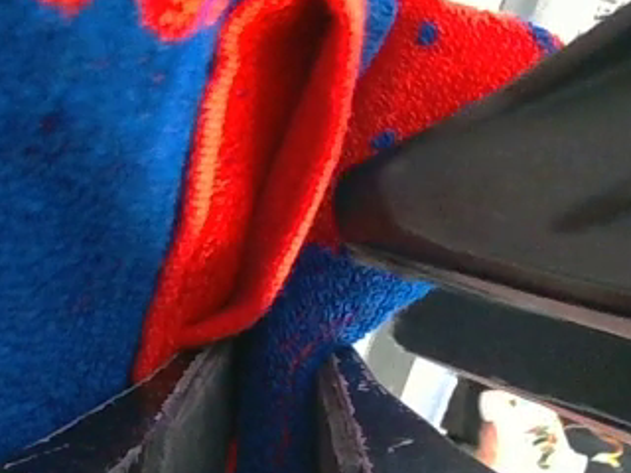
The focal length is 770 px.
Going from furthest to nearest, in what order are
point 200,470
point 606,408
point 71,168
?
1. point 606,408
2. point 200,470
3. point 71,168

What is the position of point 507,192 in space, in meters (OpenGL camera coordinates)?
(0.028, 0.006, -0.112)

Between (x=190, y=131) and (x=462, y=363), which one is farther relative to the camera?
(x=462, y=363)

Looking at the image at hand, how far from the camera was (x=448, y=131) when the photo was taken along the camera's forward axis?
0.392 ft

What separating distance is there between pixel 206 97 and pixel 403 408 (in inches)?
1.92

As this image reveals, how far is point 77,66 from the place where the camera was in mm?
84

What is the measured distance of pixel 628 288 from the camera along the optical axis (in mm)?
101

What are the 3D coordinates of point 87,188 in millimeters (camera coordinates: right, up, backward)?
(-28, 6, -93)

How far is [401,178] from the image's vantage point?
0.390 ft

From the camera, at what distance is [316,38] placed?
4.59 inches

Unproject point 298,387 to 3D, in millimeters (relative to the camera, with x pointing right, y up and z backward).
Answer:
(-3, -25, -128)

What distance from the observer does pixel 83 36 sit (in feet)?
0.274

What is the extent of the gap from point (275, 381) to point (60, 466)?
55 millimetres

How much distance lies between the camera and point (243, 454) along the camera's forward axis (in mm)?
134

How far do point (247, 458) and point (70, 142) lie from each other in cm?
6.8

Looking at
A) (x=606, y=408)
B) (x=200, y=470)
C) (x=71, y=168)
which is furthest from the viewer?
(x=606, y=408)

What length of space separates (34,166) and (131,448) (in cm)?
3.4

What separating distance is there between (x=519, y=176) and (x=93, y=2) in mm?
63

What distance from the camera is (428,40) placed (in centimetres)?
12.7

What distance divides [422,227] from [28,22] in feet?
0.202

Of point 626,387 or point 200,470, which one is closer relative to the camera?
point 200,470

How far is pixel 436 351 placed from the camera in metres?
0.160

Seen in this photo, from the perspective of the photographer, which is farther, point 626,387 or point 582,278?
point 626,387
